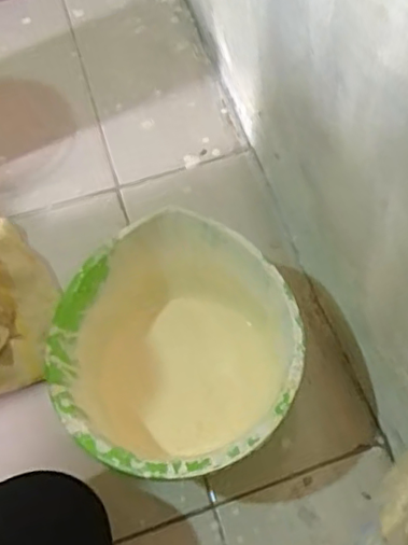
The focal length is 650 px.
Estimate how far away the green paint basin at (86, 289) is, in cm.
62.8
